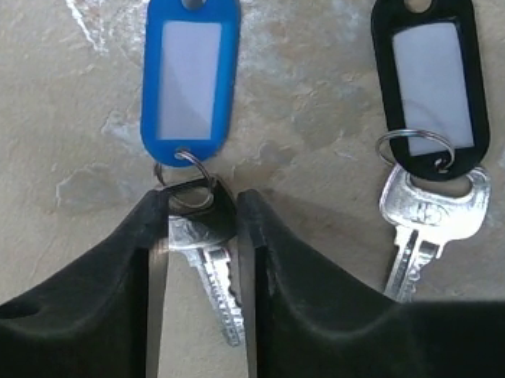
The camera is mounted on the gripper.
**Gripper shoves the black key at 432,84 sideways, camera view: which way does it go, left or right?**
right

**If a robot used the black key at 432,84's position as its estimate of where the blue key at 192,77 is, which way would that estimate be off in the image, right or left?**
right

